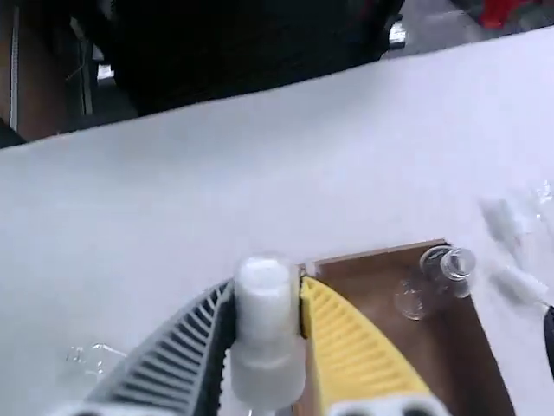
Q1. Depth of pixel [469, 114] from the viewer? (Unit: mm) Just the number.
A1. 446

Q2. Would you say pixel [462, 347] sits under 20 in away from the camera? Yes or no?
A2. yes

